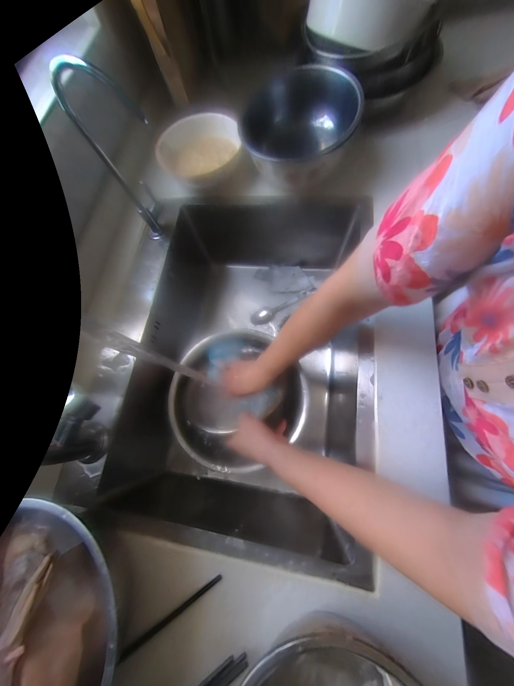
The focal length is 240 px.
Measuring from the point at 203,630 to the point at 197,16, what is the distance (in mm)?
1148

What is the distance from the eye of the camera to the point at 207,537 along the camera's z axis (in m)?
0.312

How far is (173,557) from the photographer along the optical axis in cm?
31.0

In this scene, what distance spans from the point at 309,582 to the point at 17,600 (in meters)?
0.320

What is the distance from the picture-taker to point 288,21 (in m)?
0.522

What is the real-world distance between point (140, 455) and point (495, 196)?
0.689 meters

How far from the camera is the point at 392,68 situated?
15.71 inches

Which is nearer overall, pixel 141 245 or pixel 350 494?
pixel 350 494

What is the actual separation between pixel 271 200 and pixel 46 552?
63.8 centimetres

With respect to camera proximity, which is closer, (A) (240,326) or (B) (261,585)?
(B) (261,585)

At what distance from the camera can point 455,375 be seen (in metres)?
0.315

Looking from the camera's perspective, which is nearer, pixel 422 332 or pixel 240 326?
pixel 422 332

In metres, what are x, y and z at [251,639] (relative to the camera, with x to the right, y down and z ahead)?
(-0.006, 0.331, 0.266)

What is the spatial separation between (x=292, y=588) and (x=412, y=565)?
161mm

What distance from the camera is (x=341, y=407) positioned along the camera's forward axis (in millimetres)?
591

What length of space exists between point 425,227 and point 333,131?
393mm

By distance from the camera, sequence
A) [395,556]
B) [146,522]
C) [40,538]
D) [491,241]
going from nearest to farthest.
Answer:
[491,241]
[395,556]
[40,538]
[146,522]

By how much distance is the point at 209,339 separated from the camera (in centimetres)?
50.3

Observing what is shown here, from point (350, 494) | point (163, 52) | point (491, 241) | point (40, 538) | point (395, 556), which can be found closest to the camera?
point (491, 241)

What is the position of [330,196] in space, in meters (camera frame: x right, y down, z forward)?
(0.151, -0.302, 0.492)

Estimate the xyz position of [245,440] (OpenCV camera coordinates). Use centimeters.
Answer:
(-1.8, 14.7, 36.1)

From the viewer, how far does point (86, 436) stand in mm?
354

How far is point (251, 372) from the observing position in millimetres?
457
